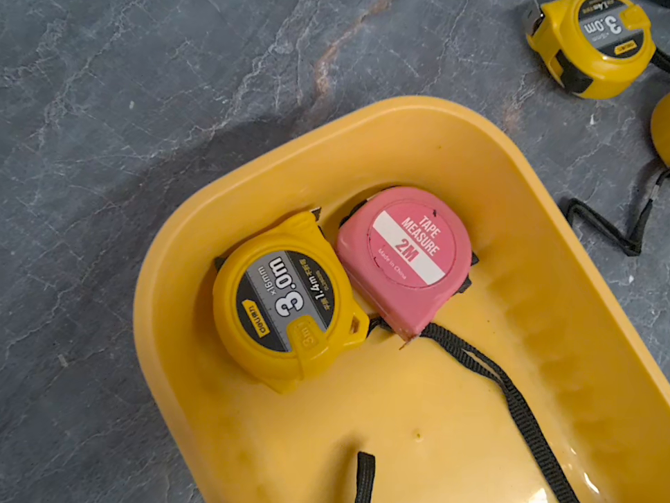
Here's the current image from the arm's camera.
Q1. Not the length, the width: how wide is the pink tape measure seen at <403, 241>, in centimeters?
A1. 6cm

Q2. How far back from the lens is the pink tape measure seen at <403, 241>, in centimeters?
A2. 22cm

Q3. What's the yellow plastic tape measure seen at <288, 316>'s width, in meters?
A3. 0.06m

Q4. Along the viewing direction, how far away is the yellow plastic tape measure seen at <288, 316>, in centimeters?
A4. 19cm

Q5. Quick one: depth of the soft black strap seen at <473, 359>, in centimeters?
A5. 23cm

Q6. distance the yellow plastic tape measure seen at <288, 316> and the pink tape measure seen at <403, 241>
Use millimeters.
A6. 65mm

